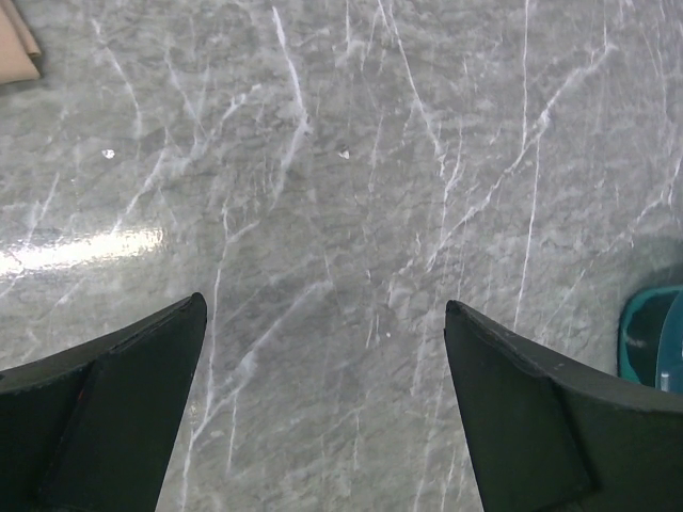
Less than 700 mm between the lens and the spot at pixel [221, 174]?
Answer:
yes
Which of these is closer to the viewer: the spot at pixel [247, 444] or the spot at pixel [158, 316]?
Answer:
the spot at pixel [158, 316]
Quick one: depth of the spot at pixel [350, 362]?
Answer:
about 349 mm
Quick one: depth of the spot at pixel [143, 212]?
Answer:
about 295 mm
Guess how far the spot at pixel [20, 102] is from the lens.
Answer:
about 270 mm
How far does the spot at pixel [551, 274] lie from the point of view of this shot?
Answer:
about 432 mm
